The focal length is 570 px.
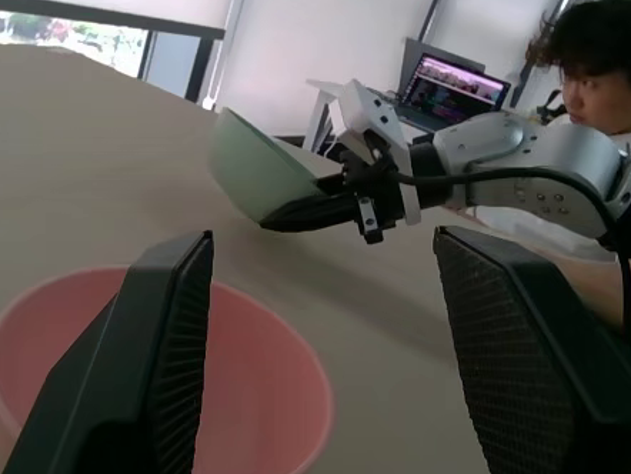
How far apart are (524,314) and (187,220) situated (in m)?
0.425

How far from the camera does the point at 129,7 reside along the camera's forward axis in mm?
1116

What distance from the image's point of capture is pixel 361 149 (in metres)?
0.417

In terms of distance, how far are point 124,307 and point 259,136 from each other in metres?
0.391

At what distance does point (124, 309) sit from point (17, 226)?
36.6 centimetres

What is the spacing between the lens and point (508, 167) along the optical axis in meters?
0.385

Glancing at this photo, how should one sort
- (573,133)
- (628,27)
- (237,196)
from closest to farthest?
1. (573,133)
2. (237,196)
3. (628,27)

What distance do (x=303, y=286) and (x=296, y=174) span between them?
8.9 cm

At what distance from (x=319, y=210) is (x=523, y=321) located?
1.271ft

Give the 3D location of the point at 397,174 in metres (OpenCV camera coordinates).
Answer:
(0.058, -0.045, 0.407)

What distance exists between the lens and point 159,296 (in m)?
0.073

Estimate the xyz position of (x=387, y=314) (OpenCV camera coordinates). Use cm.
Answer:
(5.4, 5.9, 44.0)

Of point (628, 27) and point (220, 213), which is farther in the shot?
point (628, 27)

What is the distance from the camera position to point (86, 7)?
1016 millimetres

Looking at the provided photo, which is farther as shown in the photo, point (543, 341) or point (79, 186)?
point (79, 186)

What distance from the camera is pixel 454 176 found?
0.397m

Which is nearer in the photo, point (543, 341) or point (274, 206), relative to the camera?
point (543, 341)

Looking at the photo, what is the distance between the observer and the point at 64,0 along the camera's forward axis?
3.178 feet

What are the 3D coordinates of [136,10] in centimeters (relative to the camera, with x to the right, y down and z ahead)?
(-38.1, -48.3, 114.2)

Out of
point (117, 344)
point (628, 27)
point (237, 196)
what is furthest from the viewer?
point (628, 27)

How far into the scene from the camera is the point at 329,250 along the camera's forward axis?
510mm

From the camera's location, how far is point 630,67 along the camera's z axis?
3.029ft

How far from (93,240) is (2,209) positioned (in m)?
0.073
